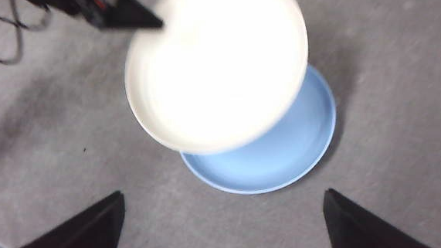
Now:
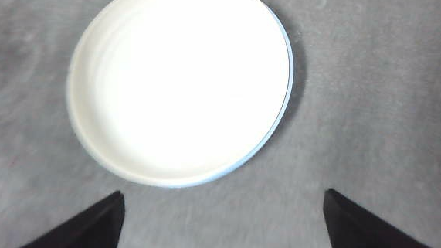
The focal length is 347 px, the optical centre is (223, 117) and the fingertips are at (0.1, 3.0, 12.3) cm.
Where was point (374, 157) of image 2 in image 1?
[388, 198]
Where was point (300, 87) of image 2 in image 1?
[337, 138]
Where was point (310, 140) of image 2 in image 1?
[339, 179]
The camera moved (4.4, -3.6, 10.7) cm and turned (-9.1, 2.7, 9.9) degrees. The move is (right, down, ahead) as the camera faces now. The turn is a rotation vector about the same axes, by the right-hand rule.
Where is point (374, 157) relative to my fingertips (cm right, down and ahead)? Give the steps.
Match in image 1: (388, 198)
Lens distortion: small
Without the rotation = (388, 198) rotated by (9.1, -2.7, -9.9) degrees = (372, 114)
Parallax in y = 114 - 157 = -43 px
Pixels from centre = 114 - 117 = -3 px
Depth = (focal length * move down - pixels from centre * move ahead) / parallax = (347 * (-3.6) - (-3) * 10.7) / (-43) = (-1249.2 - (-32.1)) / (-43) = -1217.1 / (-43) = 28.3 cm
Right of the camera = (x - centre x) * depth / focal length = (374 - 223) * 28.3 / 347 = 12.3 cm
Down from the camera = (y - centre y) * depth / focal length = (157 - 117) * 28.3 / 347 = 3.3 cm
Offset = (right, down, depth) - fingertips = (12.3, 3.3, 28.3) - (0.1, 3.0, 12.3) = (12.2, 0.3, 16.0) cm
Between the fingers? no
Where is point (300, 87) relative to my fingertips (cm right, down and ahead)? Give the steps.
Match in image 1: (337, 138)
Lens distortion: small
Without the rotation = (337, 138) rotated by (9.1, -2.7, -9.9) degrees = (317, 65)
Parallax in y = 65 - 87 = -22 px
Pixels from centre = 65 - 117 = -52 px
Depth = (focal length * move down - pixels from centre * move ahead) / parallax = (347 * (-3.6) - (-52) * 10.7) / (-22) = (-1249.2 - (-556.4)) / (-22) = -692.8 / (-22) = 31.5 cm
Right of the camera = (x - centre x) * depth / focal length = (300 - 223) * 31.5 / 347 = 7.0 cm
Down from the camera = (y - centre y) * depth / focal length = (87 - 117) * 31.5 / 347 = -2.7 cm
Offset = (right, down, depth) - fingertips = (7.0, -2.7, 31.5) - (0.1, 3.0, 12.3) = (6.9, -5.7, 19.2) cm
Between the fingers? no
